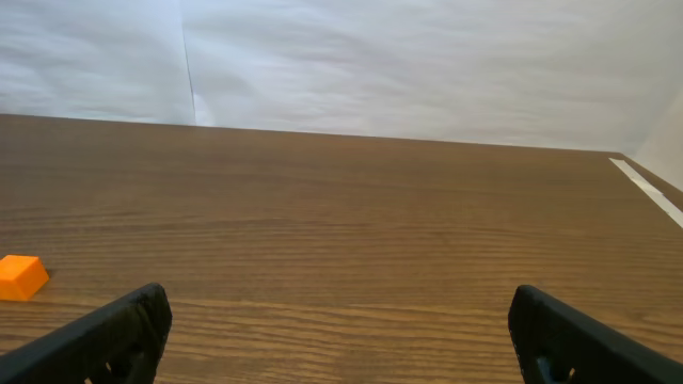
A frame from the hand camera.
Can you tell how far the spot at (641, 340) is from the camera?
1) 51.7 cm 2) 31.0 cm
2) 31.0 cm
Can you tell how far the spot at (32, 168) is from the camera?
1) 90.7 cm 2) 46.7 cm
2) 46.7 cm
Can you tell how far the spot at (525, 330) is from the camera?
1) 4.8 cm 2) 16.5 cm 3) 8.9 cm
3) 8.9 cm
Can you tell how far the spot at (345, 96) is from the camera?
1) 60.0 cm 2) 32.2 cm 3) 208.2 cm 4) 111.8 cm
1) 60.0 cm
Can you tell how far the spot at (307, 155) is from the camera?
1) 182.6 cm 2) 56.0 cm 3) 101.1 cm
2) 56.0 cm
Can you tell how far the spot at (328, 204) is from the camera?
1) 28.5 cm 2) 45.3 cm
2) 45.3 cm
